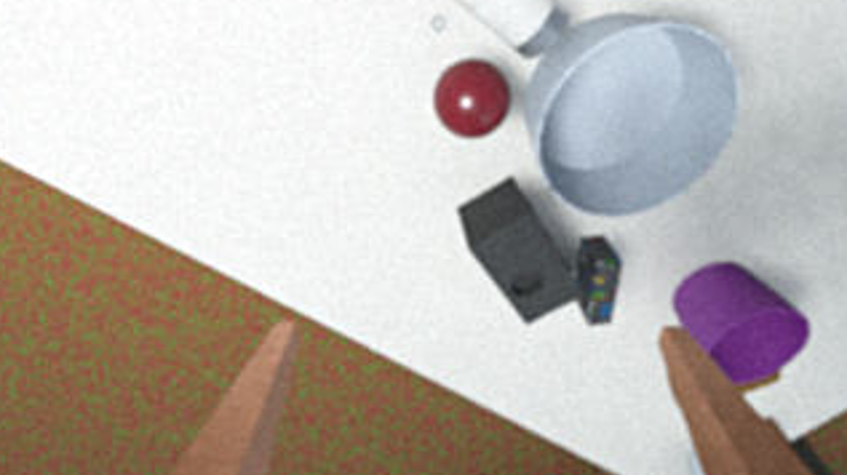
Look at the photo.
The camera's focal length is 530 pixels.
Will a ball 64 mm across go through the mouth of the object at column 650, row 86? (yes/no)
Yes.
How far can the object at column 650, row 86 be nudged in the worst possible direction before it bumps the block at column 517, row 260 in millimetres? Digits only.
22
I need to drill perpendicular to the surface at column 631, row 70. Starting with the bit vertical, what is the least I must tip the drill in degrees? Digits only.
0
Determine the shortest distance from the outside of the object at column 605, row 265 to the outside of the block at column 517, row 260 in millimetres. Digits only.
16
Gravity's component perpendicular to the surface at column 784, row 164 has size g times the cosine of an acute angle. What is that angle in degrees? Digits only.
0
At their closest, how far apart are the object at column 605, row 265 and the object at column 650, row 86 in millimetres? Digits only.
65
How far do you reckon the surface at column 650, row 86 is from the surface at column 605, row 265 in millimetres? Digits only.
151
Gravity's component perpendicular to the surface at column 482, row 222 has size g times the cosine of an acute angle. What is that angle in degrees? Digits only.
89
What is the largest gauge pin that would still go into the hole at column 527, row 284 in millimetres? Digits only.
28
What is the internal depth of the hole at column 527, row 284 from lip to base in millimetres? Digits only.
12
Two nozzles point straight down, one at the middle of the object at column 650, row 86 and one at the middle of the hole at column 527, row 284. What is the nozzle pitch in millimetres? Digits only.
148
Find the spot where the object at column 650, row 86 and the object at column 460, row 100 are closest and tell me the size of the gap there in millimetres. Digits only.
15
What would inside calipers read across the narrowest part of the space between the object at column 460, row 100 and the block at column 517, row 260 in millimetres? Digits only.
61
